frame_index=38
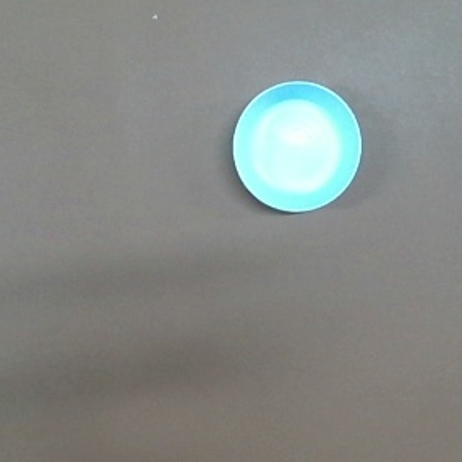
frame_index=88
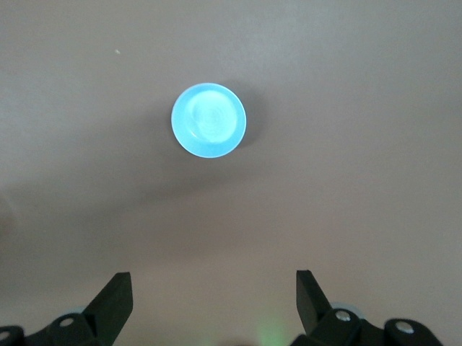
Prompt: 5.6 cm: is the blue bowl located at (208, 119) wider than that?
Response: yep

